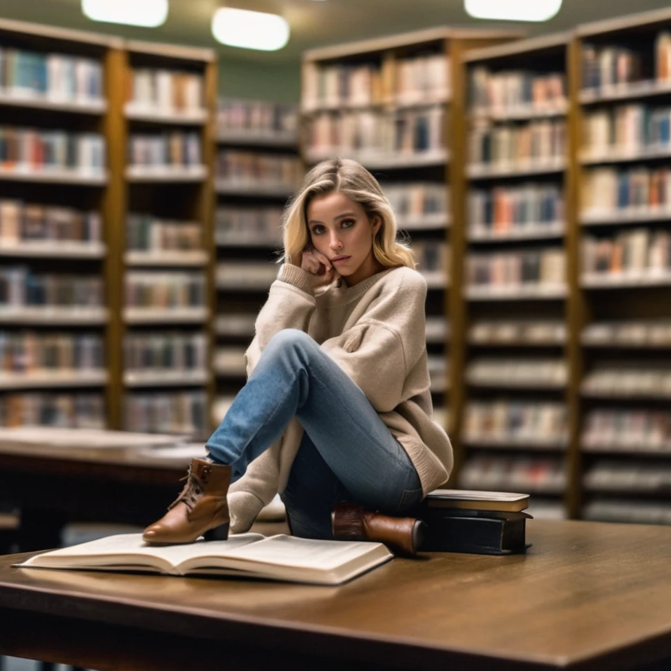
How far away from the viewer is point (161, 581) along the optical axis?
1.42 meters

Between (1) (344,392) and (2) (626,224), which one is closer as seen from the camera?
(1) (344,392)

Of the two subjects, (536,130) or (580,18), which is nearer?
(536,130)

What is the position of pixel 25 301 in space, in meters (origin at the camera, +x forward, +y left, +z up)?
(5.35, 1.60, 0.18)

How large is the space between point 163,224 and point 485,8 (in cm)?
207

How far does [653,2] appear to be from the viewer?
644 cm

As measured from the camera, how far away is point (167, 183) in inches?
236

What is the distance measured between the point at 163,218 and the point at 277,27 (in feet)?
4.17

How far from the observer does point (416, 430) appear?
184 cm

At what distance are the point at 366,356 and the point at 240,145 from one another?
4919mm

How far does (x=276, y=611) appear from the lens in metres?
1.22

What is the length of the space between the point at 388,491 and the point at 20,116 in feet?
14.5

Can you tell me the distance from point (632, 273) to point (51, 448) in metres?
3.20

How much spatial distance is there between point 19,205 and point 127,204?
2.29ft

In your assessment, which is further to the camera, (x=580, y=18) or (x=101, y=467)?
(x=580, y=18)

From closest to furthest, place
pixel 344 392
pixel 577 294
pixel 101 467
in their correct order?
pixel 344 392 < pixel 101 467 < pixel 577 294

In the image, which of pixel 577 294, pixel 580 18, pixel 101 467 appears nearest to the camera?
pixel 101 467

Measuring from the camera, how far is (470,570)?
60.8 inches

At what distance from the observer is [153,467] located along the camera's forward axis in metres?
2.40

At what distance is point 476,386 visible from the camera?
5.72m

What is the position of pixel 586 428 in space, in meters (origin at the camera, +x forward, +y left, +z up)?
(5.26, -1.27, -0.47)

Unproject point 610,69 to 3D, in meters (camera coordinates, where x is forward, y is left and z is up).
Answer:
(5.14, -1.36, 1.31)

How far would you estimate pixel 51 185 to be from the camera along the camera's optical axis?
18.5 feet
